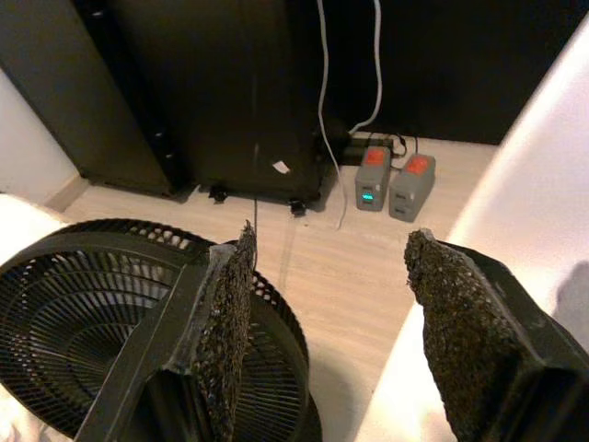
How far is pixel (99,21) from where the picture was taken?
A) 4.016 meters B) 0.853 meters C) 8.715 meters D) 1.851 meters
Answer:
B)
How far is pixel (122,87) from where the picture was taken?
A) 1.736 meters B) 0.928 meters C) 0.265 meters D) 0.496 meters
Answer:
B)
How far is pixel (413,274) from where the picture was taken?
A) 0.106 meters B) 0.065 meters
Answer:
A)
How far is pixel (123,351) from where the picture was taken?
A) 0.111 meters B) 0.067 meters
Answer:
B)
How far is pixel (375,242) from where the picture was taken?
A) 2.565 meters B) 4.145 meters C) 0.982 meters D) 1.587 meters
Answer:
C)
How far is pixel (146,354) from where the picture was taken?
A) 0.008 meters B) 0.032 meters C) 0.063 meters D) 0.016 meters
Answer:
C)
